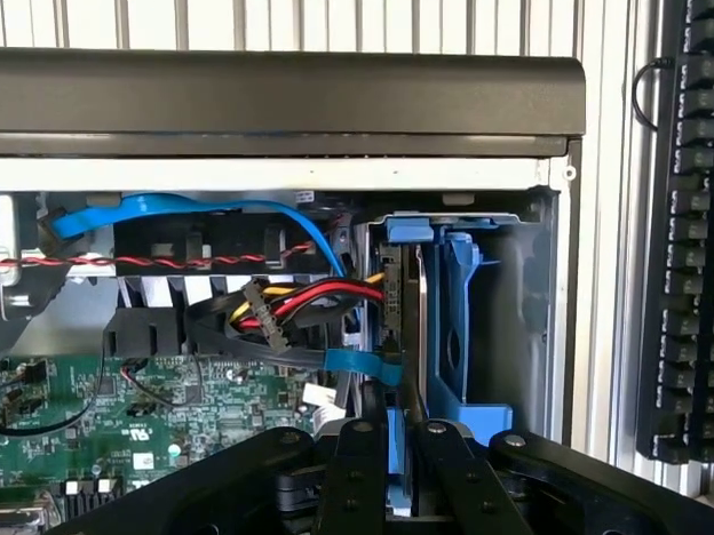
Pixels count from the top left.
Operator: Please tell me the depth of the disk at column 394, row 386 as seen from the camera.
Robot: 18.1 cm
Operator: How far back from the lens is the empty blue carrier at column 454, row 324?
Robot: 21.5 cm
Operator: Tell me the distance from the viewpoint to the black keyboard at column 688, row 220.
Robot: 30.9 cm
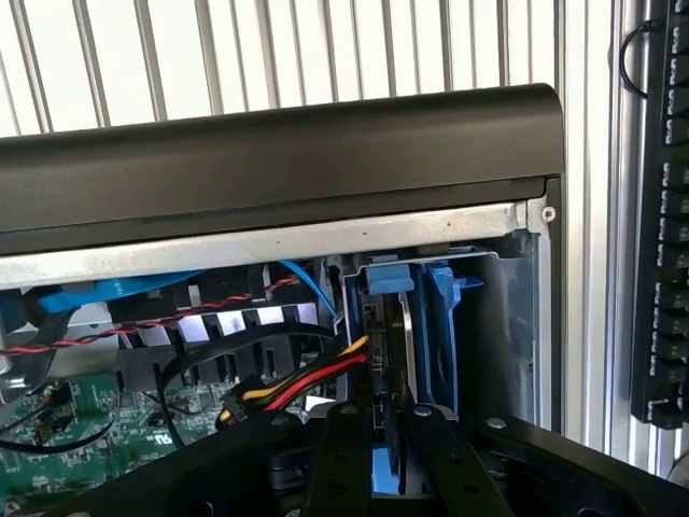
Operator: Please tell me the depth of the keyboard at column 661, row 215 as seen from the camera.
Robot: 29.7 cm
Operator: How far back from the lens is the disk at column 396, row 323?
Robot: 16.8 cm
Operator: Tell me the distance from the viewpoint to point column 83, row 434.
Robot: 31.5 cm
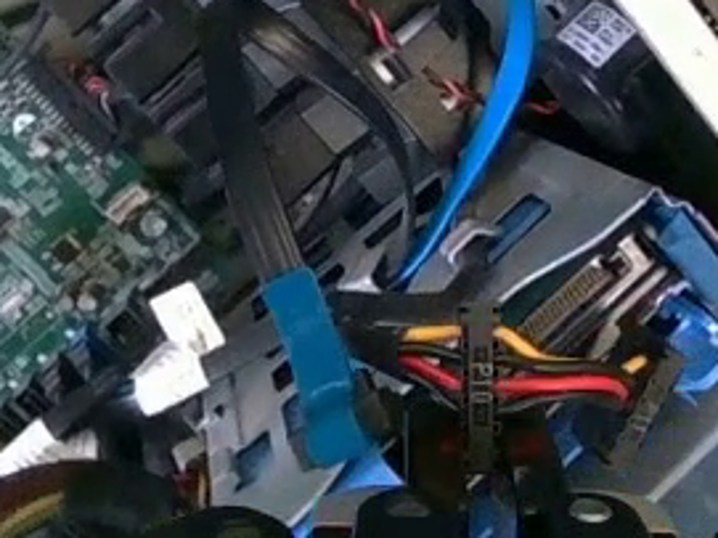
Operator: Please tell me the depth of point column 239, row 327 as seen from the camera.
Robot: 27.0 cm
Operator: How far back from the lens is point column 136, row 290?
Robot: 32.3 cm
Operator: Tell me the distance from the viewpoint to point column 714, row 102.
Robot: 17.9 cm
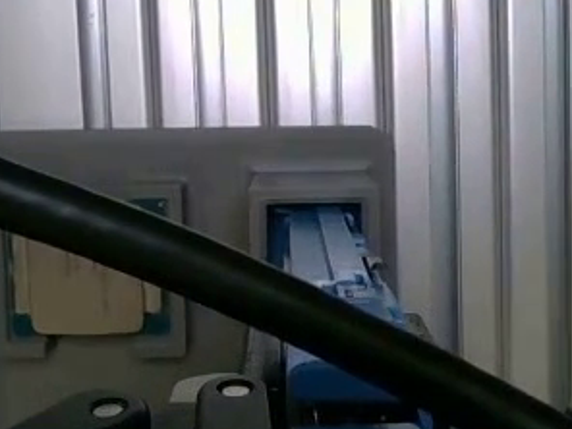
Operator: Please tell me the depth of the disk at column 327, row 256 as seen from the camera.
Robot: 17.5 cm
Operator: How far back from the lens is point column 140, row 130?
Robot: 25.7 cm
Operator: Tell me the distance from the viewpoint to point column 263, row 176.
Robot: 24.2 cm
